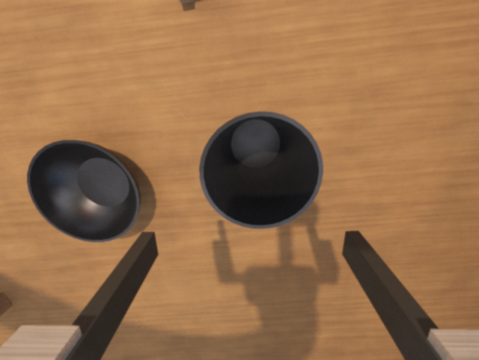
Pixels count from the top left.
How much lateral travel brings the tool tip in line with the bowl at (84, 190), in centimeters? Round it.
20 centimeters to the left
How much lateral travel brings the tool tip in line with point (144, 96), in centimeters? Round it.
11 centimeters to the left
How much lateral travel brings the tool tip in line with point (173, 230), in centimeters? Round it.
10 centimeters to the left
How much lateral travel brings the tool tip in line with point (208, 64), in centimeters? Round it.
4 centimeters to the left
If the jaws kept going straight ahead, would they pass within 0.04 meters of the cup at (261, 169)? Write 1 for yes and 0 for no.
1
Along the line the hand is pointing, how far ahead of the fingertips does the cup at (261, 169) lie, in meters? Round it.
0.15 meters
